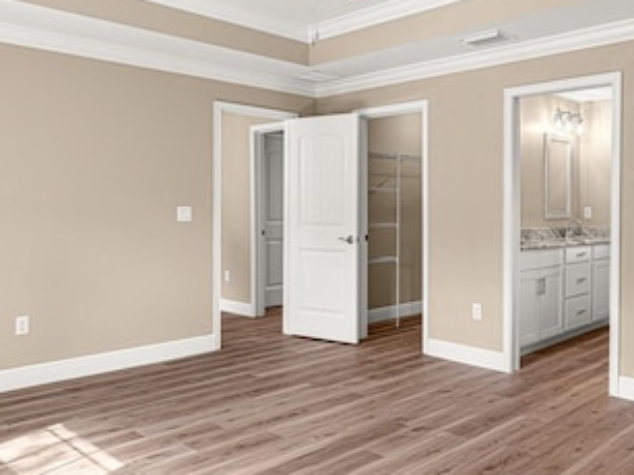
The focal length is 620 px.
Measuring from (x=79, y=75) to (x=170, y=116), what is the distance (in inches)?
29.1

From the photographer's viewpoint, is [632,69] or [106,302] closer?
[632,69]

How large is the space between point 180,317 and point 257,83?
2175 mm

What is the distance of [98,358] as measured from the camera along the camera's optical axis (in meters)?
4.89

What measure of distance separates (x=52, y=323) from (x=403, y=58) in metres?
3.32

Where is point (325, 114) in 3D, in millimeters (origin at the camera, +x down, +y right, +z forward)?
(-1235, 104, 6153)

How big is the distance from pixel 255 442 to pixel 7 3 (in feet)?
9.71

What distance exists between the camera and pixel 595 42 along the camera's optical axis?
4.01 meters

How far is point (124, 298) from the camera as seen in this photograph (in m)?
5.03

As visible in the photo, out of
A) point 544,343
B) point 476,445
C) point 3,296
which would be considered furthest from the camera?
point 544,343

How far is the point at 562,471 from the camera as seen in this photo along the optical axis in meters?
2.90

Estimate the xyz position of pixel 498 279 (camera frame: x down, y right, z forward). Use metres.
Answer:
(0.33, 1.44, 4.72)

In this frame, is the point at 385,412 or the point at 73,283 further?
the point at 73,283

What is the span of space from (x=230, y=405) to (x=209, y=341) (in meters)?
1.50

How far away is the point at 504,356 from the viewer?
469 centimetres

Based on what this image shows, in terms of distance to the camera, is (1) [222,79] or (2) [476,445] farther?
(1) [222,79]

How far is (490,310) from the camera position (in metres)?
4.79

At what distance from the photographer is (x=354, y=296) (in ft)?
18.3

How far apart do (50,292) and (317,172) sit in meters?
2.43

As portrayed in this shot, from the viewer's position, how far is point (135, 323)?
16.7 feet

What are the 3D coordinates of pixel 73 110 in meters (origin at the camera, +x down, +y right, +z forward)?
(-0.94, -1.75, 4.71)

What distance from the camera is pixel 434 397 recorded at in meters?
4.11

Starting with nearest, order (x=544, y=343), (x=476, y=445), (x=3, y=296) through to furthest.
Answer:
(x=476, y=445) < (x=3, y=296) < (x=544, y=343)
